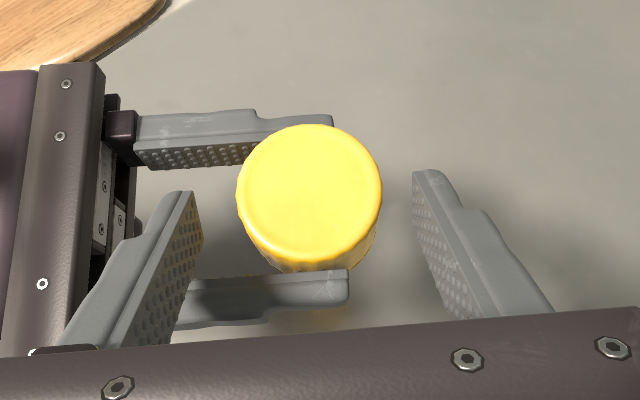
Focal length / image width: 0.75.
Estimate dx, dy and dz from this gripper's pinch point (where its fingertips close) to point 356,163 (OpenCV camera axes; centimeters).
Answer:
(1.7, -1.4, -0.4)

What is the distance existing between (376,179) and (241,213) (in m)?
0.045

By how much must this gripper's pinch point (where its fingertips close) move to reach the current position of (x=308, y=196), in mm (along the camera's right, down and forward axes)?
(1, -3, -8)

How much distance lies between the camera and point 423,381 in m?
0.066

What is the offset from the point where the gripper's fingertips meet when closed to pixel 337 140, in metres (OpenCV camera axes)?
(0.011, -0.022, -0.001)

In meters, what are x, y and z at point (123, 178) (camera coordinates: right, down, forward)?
(-0.081, -0.009, 0.199)

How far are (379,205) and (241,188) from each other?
45 mm

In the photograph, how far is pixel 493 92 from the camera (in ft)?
1.182

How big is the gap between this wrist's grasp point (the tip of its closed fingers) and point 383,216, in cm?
17.5

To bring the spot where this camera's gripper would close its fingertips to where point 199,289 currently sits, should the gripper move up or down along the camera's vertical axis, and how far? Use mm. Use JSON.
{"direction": "down", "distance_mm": 27}

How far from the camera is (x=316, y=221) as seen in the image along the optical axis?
15.3 cm

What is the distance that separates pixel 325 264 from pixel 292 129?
47 millimetres

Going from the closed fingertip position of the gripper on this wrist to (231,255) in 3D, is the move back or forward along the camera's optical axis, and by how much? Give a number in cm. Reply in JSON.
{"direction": "forward", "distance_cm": 16.3}

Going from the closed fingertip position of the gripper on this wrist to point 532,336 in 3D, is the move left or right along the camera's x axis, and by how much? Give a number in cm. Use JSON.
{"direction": "right", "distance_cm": 3.7}

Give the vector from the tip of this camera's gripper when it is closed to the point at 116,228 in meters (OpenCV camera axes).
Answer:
(-0.072, 0.009, 0.019)

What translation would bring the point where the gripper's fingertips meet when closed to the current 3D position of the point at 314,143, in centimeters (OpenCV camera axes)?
(0.3, -2.1, -0.1)

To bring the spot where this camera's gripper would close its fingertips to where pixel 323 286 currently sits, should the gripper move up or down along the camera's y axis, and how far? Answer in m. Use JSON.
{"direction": "down", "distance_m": 0.026}

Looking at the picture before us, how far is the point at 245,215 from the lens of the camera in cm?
15.5

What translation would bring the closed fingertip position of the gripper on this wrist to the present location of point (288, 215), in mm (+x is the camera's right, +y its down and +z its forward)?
(-5, 3, -9)

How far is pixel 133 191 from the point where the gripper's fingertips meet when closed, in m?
0.083
